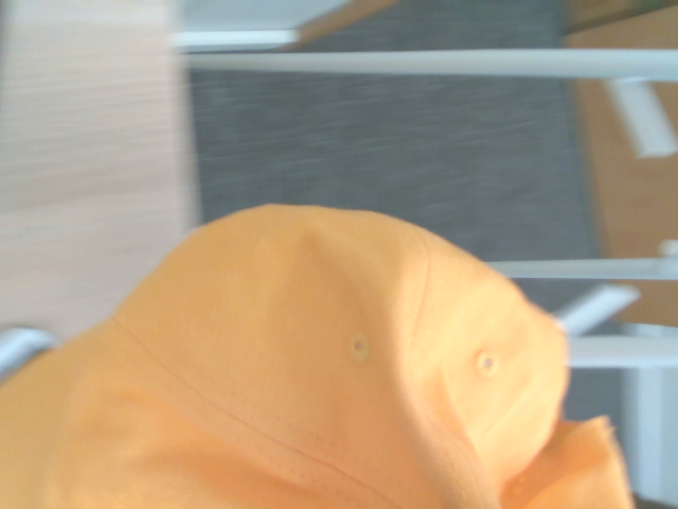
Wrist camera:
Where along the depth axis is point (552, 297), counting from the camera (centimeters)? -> 179.4
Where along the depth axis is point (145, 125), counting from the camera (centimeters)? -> 39.3
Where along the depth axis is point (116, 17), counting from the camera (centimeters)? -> 38.0
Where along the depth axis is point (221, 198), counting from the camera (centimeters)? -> 128.2
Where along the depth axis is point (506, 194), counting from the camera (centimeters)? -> 183.1
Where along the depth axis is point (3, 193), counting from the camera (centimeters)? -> 34.9
